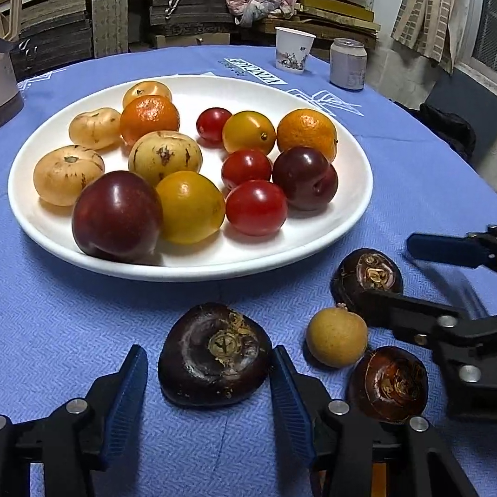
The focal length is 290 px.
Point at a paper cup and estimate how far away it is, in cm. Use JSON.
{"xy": [291, 43], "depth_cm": 34.6}
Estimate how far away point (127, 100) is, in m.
0.204
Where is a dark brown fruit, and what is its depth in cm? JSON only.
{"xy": [389, 379], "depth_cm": 10.0}
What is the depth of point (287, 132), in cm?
16.8
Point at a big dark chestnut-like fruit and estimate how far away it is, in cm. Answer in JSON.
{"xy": [214, 360], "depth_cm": 10.6}
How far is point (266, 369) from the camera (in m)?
0.110
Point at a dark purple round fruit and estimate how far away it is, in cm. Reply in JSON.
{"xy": [118, 217], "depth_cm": 10.2}
